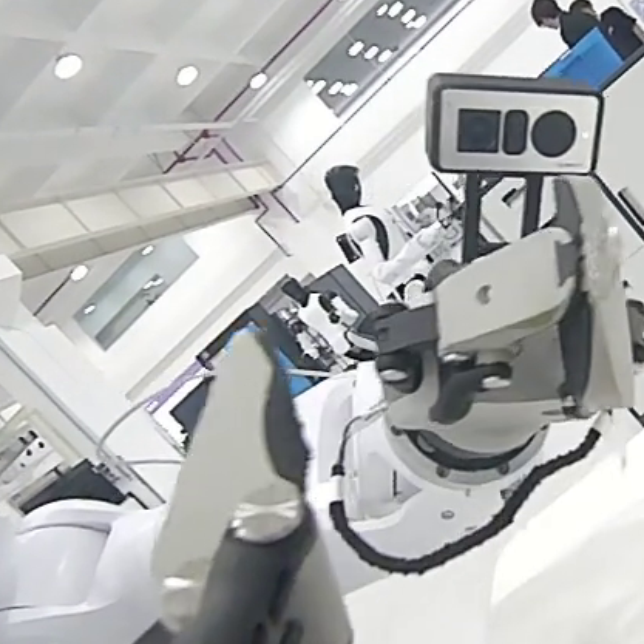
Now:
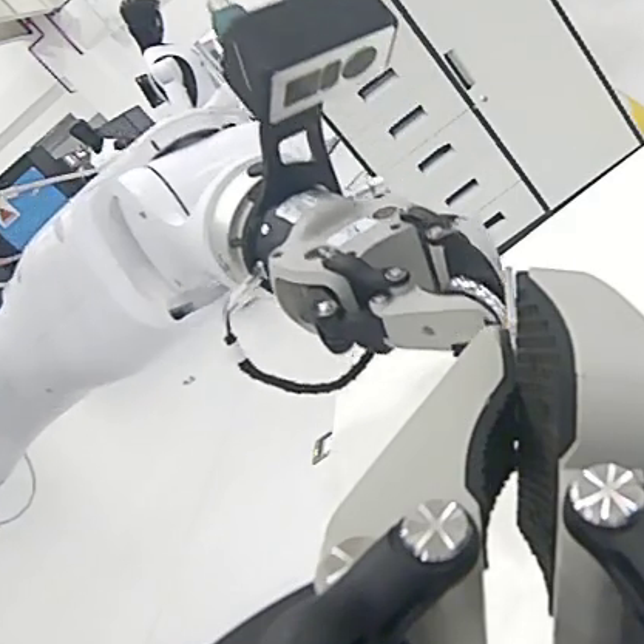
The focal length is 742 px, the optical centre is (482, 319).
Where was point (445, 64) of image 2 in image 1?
[618, 201]
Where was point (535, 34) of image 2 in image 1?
out of view
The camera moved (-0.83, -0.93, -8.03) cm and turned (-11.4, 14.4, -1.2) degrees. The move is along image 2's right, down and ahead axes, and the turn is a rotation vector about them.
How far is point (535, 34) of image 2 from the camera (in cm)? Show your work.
Same point in image 1: out of view, so can't triangulate
Depth by eye: about 217.6 cm
